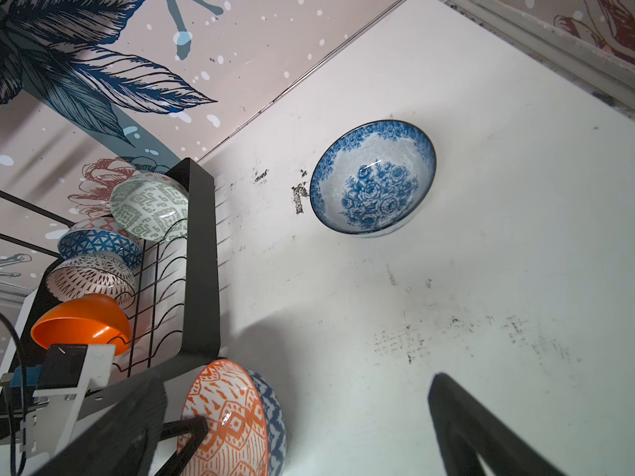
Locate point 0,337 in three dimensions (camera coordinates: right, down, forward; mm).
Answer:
(-826, 243, 637)

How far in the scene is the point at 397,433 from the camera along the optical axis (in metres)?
0.215

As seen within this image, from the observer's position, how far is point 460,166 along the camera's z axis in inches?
10.89

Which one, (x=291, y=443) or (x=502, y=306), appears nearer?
(x=502, y=306)

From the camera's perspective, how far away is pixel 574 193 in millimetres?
228

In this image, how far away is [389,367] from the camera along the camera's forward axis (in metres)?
0.236

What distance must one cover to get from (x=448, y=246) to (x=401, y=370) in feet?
0.363

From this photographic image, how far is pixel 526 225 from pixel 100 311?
1.586 feet

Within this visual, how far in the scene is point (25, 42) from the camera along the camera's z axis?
357 mm

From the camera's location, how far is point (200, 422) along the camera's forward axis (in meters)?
0.248

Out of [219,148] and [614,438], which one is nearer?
[614,438]

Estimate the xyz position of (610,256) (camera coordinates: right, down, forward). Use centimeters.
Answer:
(20.5, 1.2, 20.4)

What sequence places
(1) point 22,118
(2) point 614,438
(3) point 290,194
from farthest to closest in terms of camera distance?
(1) point 22,118, (3) point 290,194, (2) point 614,438

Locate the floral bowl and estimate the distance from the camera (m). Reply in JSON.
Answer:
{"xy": [372, 177], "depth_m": 0.303}

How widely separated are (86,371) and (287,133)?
0.369 m

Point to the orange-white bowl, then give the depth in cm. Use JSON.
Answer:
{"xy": [227, 415], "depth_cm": 25.9}

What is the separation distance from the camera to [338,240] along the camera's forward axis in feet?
1.004

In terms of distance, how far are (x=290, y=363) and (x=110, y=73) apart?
1.676 feet

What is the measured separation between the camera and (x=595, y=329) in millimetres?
193
